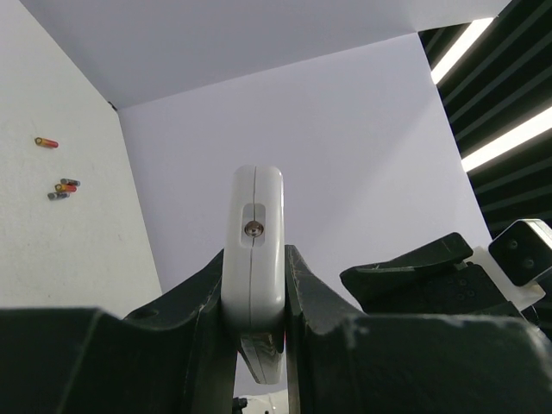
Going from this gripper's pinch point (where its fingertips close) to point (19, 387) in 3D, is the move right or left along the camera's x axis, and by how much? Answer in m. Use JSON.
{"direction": "left", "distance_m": 0.018}

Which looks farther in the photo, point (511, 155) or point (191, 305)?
point (511, 155)

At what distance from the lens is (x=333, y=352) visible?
1.25 inches

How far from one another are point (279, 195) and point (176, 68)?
0.882 metres

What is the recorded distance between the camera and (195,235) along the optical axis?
885mm

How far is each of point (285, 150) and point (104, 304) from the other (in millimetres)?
602

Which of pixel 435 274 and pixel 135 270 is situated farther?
pixel 135 270

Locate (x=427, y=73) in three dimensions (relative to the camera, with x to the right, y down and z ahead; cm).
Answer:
(46.1, -41.3, 101.1)

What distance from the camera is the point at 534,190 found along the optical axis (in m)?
2.091

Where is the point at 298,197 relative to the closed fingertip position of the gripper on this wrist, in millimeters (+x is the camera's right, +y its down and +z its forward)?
(71, -52, 766)

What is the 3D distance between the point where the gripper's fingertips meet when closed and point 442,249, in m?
0.187

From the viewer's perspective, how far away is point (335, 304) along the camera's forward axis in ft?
0.266

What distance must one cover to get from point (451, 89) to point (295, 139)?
7.238ft

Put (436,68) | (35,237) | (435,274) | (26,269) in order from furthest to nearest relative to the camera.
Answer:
(436,68) > (35,237) > (26,269) > (435,274)

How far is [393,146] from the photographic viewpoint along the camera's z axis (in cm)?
96.0

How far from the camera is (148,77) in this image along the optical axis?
0.866 metres

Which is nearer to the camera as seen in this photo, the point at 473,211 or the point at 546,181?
the point at 473,211

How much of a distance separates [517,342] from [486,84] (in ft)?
9.042

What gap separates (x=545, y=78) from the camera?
1.849 metres

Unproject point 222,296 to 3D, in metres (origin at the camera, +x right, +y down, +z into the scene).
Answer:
(-0.013, 0.022, 0.087)

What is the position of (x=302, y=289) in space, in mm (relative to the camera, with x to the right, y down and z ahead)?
(8, 21, 91)

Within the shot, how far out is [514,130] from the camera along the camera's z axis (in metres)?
2.007

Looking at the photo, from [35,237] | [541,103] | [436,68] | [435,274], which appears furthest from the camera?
[436,68]

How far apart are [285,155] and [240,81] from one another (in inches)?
10.33

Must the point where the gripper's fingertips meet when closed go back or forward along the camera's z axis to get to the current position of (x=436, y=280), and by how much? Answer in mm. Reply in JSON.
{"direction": "forward", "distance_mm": 122}

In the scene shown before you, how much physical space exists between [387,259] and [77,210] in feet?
2.363

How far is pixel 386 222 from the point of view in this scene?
0.913m
